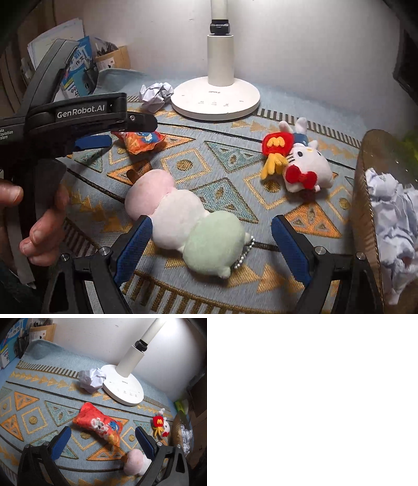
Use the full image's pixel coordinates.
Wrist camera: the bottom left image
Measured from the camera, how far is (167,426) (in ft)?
0.563

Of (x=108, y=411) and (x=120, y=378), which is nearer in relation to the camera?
(x=108, y=411)

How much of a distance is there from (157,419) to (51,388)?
27.7cm

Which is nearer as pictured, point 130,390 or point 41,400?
point 41,400

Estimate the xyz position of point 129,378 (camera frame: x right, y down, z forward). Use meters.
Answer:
(0.089, -0.085, 0.243)

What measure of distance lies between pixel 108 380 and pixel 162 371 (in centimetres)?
28.3

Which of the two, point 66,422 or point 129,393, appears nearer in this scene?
point 66,422

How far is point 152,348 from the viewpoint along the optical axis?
0.192 meters

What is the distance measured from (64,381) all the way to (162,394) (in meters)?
0.461

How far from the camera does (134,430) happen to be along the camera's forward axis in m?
0.166

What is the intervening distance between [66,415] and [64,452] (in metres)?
0.065

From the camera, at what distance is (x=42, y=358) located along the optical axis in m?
0.167

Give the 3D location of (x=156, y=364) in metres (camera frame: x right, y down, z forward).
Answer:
(0.222, -0.165, 0.244)

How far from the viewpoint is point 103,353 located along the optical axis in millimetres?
237

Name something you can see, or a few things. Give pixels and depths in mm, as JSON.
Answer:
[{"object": "red snack bag", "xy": [99, 423], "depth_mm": 111}, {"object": "patterned cloth", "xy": [38, 400], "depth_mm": 116}]

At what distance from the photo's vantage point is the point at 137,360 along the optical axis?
7.12 inches

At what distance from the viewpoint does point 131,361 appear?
0.616ft

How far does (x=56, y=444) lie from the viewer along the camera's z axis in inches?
2.58
